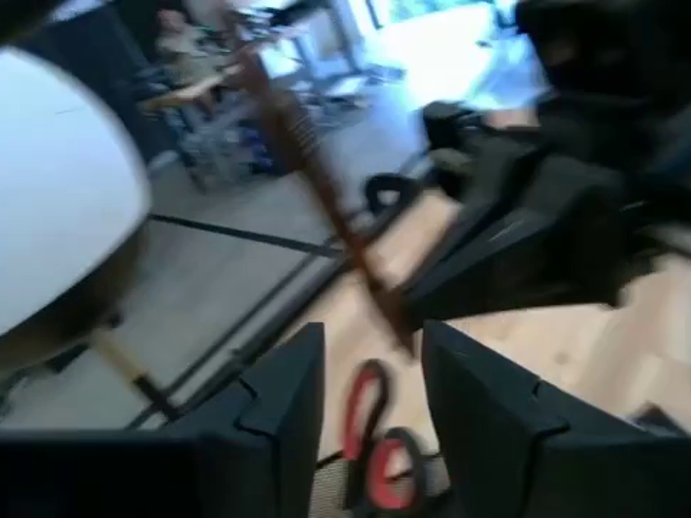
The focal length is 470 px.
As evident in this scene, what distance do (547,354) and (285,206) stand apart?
2761 millimetres

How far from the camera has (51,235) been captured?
23.6cm

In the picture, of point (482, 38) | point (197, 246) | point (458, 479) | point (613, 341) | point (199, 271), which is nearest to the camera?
point (458, 479)

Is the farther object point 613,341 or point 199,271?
point 199,271

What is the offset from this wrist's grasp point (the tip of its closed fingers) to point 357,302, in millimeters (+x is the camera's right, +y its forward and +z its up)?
(7, 458, -33)

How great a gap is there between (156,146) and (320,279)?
12.856 feet

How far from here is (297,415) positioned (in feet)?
0.229

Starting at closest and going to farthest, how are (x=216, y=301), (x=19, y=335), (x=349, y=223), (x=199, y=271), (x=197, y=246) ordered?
(x=349, y=223) < (x=19, y=335) < (x=216, y=301) < (x=199, y=271) < (x=197, y=246)

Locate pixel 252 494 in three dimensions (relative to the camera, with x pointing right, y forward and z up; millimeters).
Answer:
(-10, 49, -25)

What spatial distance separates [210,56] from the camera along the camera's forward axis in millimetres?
3280

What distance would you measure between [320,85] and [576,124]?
4298mm

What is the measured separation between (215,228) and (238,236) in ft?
1.245

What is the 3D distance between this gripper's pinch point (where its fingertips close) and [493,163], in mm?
109

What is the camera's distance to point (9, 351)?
23.9 cm

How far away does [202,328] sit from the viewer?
2.286 m

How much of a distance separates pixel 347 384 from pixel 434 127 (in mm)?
303

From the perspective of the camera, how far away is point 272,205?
125.35 inches

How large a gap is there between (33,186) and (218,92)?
3.458 meters

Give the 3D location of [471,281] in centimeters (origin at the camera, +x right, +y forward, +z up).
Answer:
(4.4, 16.5, -0.8)

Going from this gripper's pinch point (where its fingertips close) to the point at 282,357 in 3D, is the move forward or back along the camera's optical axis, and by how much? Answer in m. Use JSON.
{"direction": "back", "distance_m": 0.026}

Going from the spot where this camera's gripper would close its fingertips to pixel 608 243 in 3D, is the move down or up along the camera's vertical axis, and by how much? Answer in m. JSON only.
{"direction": "up", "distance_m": 0.025}

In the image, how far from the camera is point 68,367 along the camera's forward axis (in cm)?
249.1

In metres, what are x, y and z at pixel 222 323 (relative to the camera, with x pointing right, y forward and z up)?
(-0.603, 2.263, -0.313)

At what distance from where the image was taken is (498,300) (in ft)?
0.558

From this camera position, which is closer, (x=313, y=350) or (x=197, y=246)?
(x=313, y=350)

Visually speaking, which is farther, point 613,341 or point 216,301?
point 216,301

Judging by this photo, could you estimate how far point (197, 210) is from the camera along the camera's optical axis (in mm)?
3667
